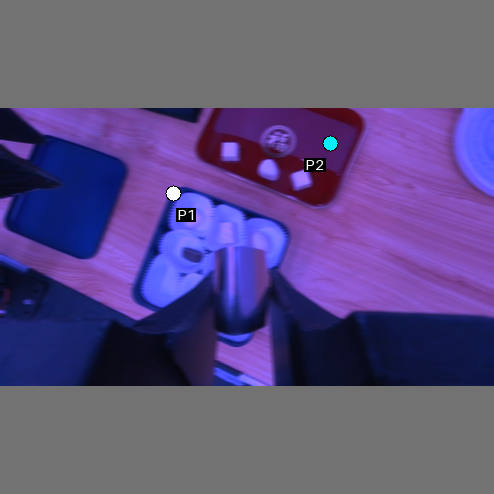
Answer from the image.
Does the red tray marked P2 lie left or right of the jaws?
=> The red tray marked P2 lies to the gripper's right.
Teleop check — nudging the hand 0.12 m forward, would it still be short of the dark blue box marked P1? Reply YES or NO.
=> YES
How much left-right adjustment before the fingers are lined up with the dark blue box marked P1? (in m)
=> For the fingers to line up with the dark blue box marked P1, the hand should shift 0.102 m left.
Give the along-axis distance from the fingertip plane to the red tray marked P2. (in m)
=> The gripper's remaining advance to be level with the red tray marked P2 is 0.298 m.
